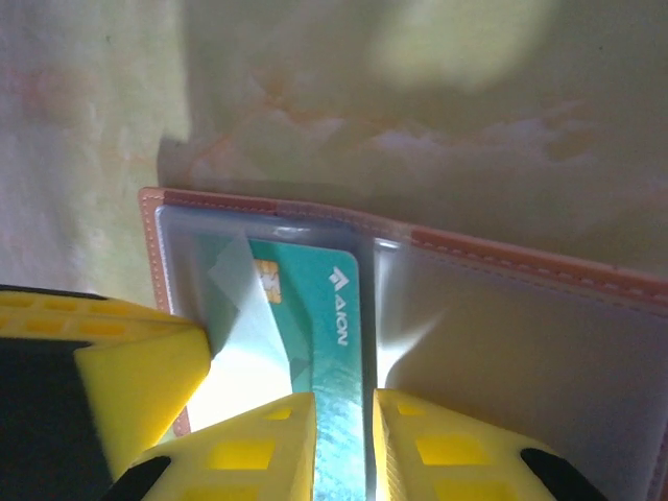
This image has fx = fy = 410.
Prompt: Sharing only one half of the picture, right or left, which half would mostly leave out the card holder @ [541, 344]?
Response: left

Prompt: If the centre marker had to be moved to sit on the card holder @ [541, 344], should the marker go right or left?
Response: right

